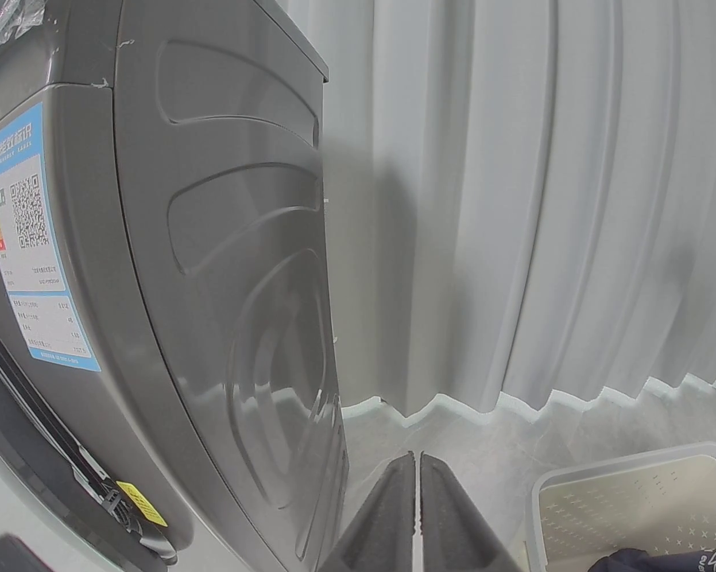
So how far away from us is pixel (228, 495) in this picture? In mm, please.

178

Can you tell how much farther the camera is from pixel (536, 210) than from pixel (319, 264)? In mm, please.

121

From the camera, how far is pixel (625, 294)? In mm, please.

611

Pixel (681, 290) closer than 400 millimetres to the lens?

no

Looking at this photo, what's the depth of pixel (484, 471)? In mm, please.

621

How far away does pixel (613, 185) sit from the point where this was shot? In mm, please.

569

